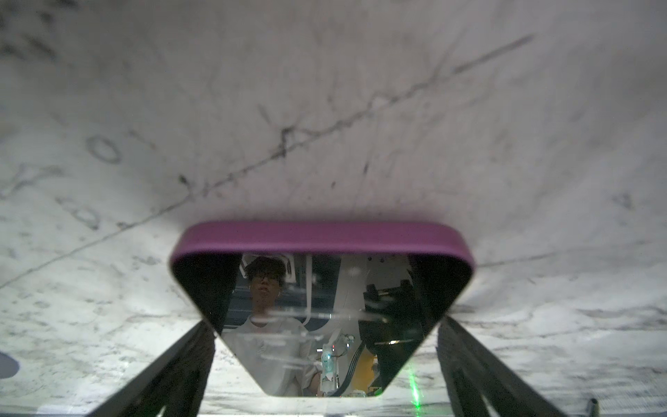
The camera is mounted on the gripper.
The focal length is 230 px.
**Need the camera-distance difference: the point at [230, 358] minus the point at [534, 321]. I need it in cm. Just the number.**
2.5

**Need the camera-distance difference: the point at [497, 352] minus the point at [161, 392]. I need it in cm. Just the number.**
5.3

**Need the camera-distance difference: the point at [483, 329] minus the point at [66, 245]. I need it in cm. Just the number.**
3.8

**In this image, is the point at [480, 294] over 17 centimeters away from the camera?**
no

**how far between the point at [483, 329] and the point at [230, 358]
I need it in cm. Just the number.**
12.1

